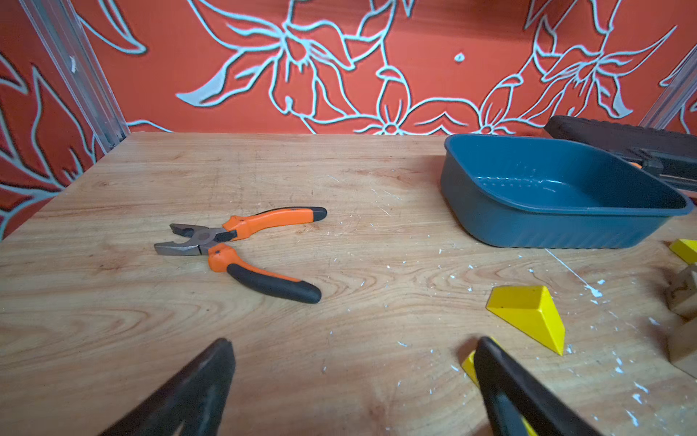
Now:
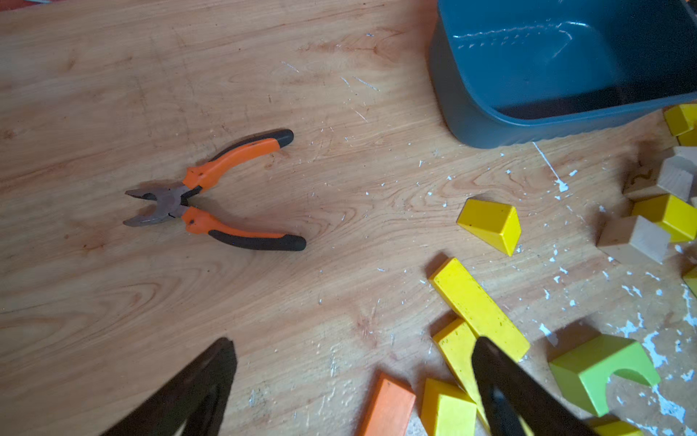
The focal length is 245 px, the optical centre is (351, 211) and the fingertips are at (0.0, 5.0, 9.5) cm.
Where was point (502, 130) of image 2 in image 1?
[515, 219]
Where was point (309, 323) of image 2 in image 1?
[306, 398]
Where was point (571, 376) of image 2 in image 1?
out of view
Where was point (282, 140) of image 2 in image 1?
[317, 213]
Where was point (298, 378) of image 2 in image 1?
out of view
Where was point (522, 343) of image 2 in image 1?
out of view
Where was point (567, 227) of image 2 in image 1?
[621, 334]
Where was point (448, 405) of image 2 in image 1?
out of view
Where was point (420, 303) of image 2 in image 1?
[455, 398]
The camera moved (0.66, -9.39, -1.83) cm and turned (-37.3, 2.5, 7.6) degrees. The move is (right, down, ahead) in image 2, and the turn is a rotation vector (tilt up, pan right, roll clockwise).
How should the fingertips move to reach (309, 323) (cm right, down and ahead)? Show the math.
In image 1: (306, 398)
Lens distortion: small
Without the rotation = (306, 398) rotated by (37.3, -2.5, -7.6) degrees = (316, 216)
Shift in y = 216 - 323 = -107 px
Pixels from centre = 216 - 211 = 5 px
Depth = (focal length × move down - pixels from centre × move ahead) / shift = (245 × (-9.39) - 5 × (-1.83)) / (-107) = (-2300.55 - (-9.15)) / (-107) = -2291.4 / (-107) = 21.4 cm
Right of the camera ≈ -3.7 cm
Down from the camera ≈ 9.2 cm
Offset = (right, down, depth) - fingertips = (-3.7, 9.2, 21.4) - (0.0, 5.0, 9.5) = (-3.7, 4.2, 11.9) cm
Would closing now pinch that exact spot? no
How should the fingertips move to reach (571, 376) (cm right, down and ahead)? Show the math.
In image 1: out of view, so can't triangulate
Depth ≈ 19.3 cm
Right of the camera ≈ 17.4 cm
Down from the camera ≈ 12.3 cm
Offset = (right, down, depth) - fingertips = (17.4, 12.3, 19.3) - (0.0, 5.0, 9.5) = (17.4, 7.3, 9.8) cm
Would closing now pinch that exact spot? no
